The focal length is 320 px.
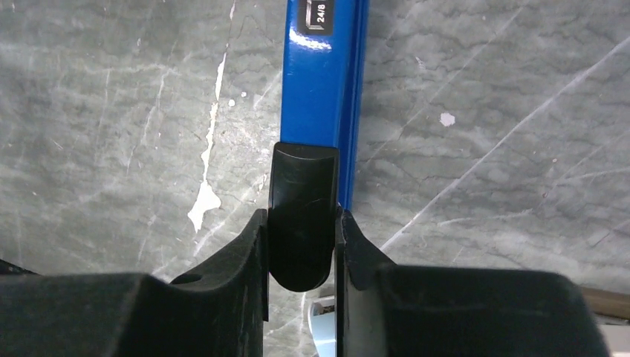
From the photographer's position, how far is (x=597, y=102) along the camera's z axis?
0.142 m

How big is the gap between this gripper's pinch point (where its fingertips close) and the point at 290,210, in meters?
0.025

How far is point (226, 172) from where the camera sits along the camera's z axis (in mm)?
192

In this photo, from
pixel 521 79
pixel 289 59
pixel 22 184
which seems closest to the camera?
pixel 289 59

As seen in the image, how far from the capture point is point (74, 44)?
0.179 meters

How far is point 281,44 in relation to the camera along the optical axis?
0.520 ft

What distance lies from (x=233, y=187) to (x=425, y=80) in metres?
0.122

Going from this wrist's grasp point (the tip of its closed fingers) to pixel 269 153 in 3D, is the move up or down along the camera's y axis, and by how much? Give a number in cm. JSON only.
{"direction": "up", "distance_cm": 3.2}

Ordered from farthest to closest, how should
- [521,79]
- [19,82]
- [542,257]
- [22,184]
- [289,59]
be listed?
1. [22,184]
2. [19,82]
3. [542,257]
4. [521,79]
5. [289,59]

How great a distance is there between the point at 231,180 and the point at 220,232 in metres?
0.040

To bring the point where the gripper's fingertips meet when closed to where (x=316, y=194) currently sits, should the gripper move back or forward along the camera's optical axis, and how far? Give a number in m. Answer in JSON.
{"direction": "back", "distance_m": 0.026}

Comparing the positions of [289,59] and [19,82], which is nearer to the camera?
[289,59]

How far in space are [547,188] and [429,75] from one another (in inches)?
3.28

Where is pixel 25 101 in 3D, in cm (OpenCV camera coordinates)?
(-18.5, -4.7, 20.0)

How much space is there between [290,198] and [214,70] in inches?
3.57

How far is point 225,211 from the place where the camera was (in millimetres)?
203

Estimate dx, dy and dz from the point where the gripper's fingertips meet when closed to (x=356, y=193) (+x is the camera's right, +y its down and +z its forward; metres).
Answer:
(0.025, -0.010, 0.032)

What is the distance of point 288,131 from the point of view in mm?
122

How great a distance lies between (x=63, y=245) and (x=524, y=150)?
31.5cm

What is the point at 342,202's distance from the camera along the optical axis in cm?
14.9

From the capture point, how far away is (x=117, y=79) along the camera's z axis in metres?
0.182

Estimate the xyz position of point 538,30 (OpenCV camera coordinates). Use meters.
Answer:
(0.093, -0.063, 0.136)

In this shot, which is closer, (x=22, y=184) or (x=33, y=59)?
(x=33, y=59)

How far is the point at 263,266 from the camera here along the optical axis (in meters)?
0.124

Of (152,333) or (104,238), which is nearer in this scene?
(152,333)

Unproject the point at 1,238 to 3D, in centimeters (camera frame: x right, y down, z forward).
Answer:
(-25.4, 4.9, 25.4)

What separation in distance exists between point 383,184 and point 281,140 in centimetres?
7.4
